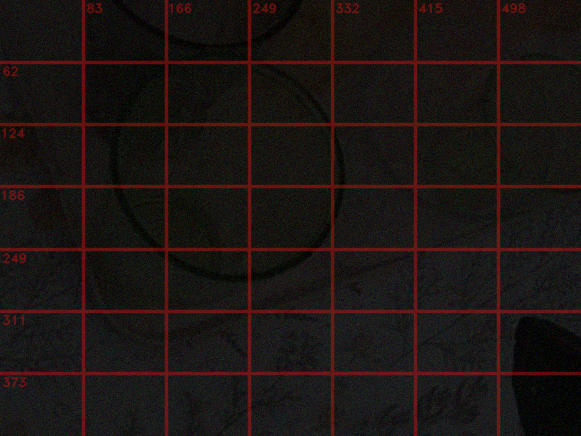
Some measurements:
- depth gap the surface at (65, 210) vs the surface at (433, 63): 58 mm
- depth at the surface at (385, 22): 370 mm
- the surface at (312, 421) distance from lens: 423 mm
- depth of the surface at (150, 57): 316 mm
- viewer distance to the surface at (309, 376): 429 mm
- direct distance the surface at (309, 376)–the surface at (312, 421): 22 mm
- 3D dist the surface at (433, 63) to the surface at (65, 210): 183 mm
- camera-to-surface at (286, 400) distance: 422 mm
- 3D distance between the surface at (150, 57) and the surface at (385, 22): 111 mm
